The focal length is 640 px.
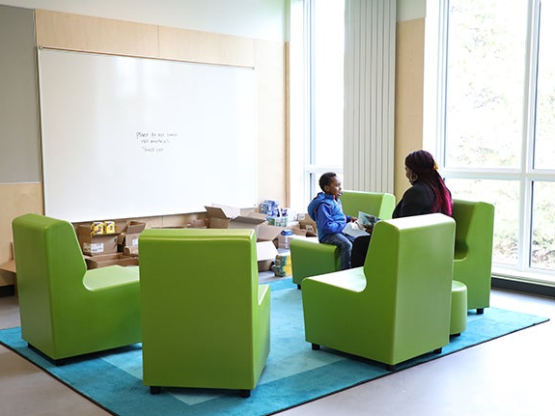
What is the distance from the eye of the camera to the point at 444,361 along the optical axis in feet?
13.3

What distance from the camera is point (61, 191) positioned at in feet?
20.1

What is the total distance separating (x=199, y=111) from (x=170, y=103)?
0.38 meters

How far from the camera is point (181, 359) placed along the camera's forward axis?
3.43 meters

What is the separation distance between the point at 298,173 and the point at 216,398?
5098 millimetres

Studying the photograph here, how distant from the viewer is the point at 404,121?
22.2 ft

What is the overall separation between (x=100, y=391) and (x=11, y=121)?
10.5ft

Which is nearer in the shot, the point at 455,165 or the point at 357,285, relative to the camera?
the point at 357,285

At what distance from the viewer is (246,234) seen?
333 cm

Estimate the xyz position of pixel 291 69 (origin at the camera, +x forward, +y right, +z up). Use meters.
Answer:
(8.01, 0.18, 1.74)

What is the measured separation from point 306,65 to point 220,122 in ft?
5.20

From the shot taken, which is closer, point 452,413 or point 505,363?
point 452,413

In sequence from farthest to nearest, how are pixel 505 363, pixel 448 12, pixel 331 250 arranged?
pixel 448 12
pixel 331 250
pixel 505 363

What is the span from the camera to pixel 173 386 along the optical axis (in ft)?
11.5

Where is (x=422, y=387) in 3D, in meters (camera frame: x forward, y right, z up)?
(3.63, 0.82, -1.02)

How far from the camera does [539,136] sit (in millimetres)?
5997

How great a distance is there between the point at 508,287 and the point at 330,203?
1.93m

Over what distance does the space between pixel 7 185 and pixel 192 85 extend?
229 centimetres

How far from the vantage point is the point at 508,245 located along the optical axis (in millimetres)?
6272

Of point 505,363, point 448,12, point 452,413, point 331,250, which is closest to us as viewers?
point 452,413

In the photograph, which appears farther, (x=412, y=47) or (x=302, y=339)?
(x=412, y=47)

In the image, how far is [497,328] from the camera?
471 centimetres

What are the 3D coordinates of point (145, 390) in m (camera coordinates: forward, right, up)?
(3.55, -0.74, -1.02)
